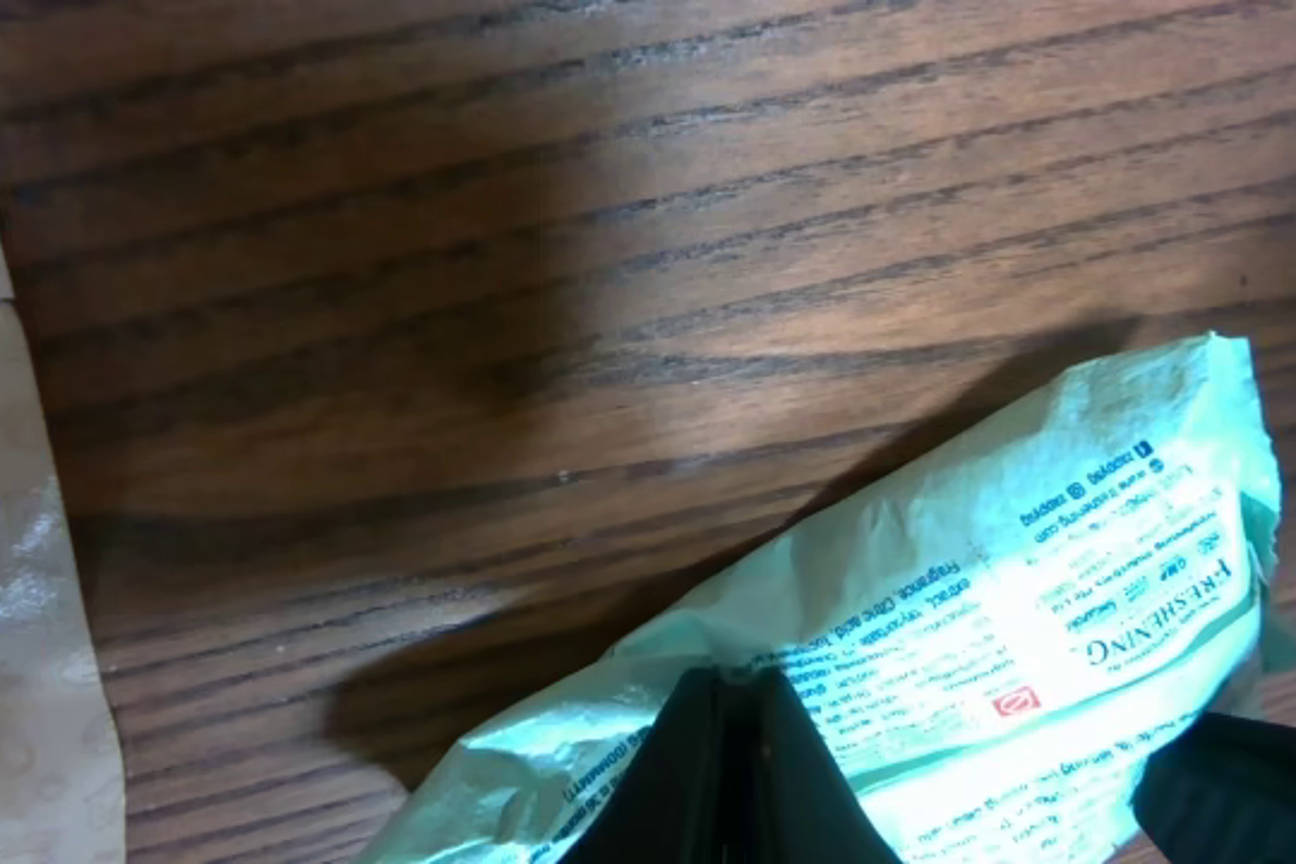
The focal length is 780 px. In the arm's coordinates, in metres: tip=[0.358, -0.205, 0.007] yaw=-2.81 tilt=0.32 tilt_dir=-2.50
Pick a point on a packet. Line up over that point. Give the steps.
Packet: at (1006, 613)
Spot straight below the gripper: (694, 639)
Gap right in the picture ~ 0.031 m
Gap up in the picture ~ 0.014 m
Picture right, in the arm's axes = (cos(yaw), sin(yaw)) = (cos(-2.81), sin(-2.81)) = (-0.946, -0.326)
Picture up, in the arm's axes = (-sin(yaw), cos(yaw)) = (0.326, -0.946)
Move = gap right * picture right + gap up * picture up = 0.031 * (-0.946, -0.326) + 0.014 * (0.326, -0.946) = (-0.025, -0.023) m
Goal = tip + move = (0.358, -0.205) + (-0.025, -0.023) = (0.333, -0.228) m
Length of the move = sqrt((-0.025)**2 + (-0.023)**2) = 0.034 m
Lined up before the move (within 0.02 m)? 0.034 >= 0.02, so no
